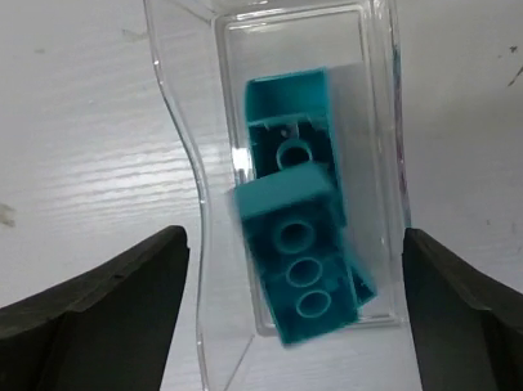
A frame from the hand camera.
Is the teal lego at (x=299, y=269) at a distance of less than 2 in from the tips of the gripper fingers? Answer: Yep
